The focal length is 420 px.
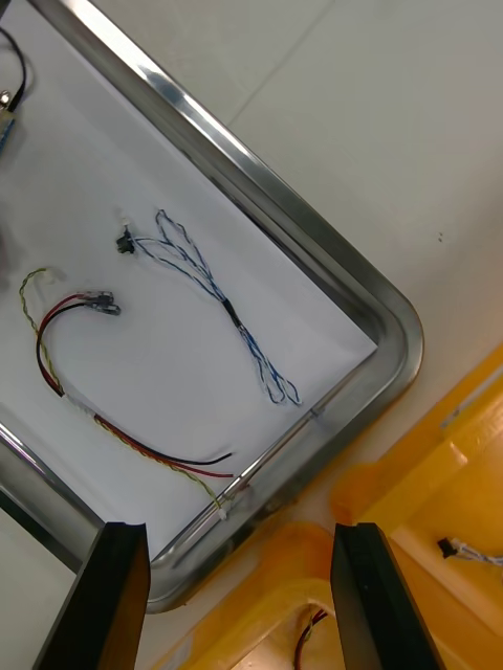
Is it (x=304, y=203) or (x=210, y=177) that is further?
(x=210, y=177)

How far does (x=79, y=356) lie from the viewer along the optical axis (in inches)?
10.53

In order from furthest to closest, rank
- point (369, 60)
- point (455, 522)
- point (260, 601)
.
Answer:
point (455, 522) > point (369, 60) > point (260, 601)

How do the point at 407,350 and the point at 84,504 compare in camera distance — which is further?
the point at 84,504

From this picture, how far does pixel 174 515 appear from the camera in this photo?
27.8 centimetres

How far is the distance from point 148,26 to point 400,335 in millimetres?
234

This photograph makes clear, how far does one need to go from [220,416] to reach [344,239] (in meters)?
0.13

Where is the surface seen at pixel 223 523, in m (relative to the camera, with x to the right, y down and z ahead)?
(-0.012, 0.121, 0.263)

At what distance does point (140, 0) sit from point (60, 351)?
8.56 inches

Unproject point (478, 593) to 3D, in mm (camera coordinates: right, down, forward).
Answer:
(157, 172, 272)

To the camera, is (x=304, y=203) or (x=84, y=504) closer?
(x=304, y=203)

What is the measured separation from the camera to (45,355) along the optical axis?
26.9 centimetres

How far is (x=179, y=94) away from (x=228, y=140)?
0.116 feet

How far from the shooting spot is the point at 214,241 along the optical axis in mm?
253

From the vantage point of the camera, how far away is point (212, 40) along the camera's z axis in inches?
9.49

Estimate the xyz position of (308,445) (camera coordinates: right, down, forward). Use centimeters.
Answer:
(4.0, 6.7, 24.9)

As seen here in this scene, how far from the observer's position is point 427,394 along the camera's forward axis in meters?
0.26

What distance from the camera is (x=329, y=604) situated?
209 millimetres

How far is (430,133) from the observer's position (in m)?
0.24

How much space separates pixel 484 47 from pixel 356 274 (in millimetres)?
152

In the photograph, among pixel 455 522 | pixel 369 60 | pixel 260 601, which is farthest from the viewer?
pixel 455 522

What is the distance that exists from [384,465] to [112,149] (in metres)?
0.25

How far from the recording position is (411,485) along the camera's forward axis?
7.89 inches
